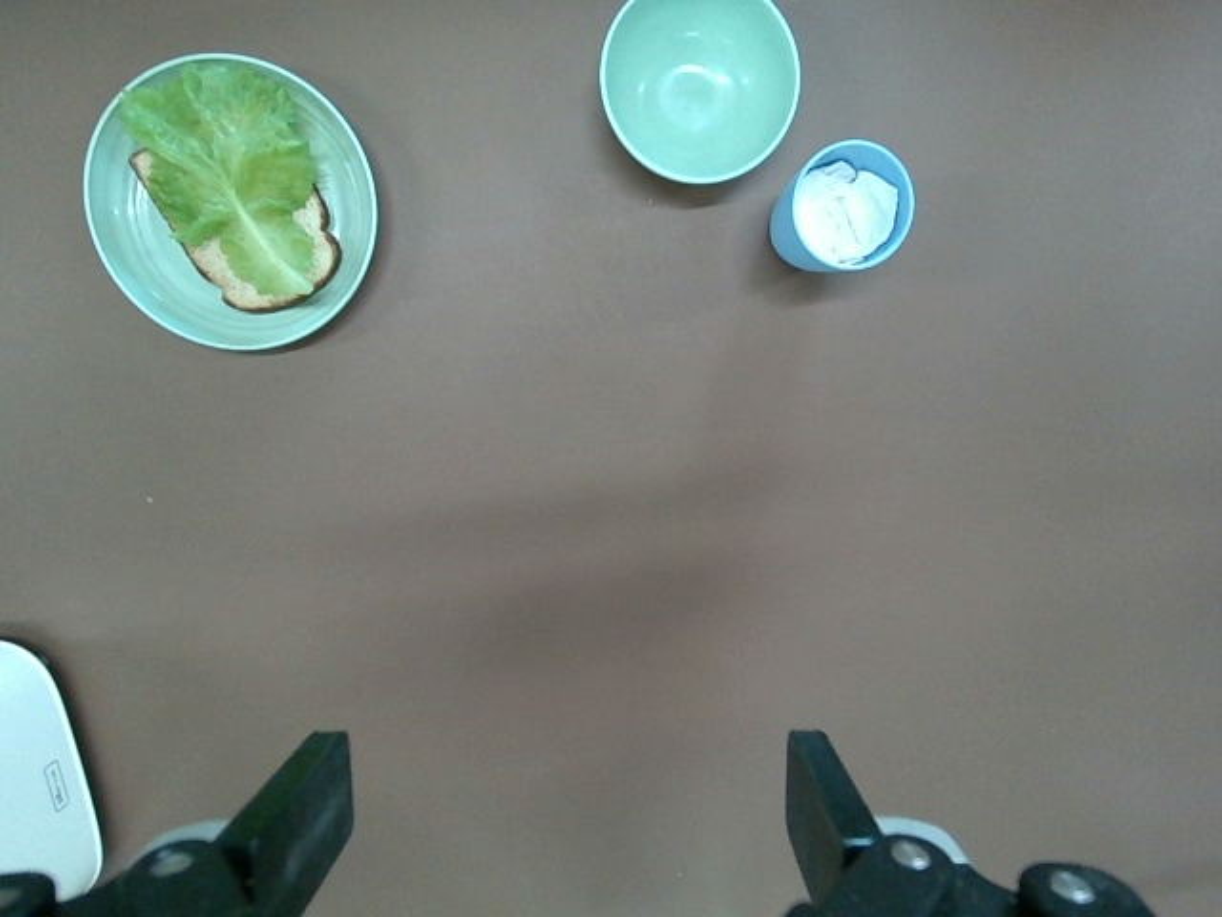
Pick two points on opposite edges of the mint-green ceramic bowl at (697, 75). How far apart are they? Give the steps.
Real size ≈ 13.3 cm
Opposite edges: (602, 91), (799, 91)
Size in pixels = 799 − 602 = 197 px
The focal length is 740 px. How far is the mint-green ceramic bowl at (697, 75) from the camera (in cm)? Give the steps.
Distance from the camera = focal length × real size ÷ size in pixels = 740 × 13.3 ÷ 197 = 50.0 cm
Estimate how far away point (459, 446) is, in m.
0.574
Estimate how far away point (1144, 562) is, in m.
0.623
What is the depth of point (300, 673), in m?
0.600
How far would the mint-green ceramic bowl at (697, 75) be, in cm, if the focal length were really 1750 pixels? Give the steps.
Distance from the camera = focal length × real size ÷ size in pixels = 1750 × 13.3 ÷ 197 = 118.1 cm
